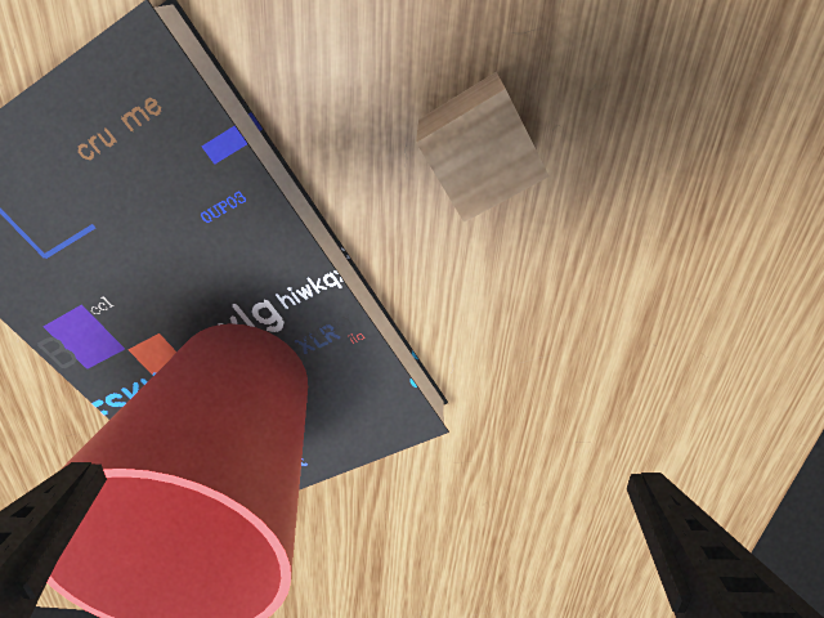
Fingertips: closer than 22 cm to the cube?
Yes
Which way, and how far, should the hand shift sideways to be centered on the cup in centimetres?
4.9 cm left
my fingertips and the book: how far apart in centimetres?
13.7 cm
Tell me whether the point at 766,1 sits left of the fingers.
No
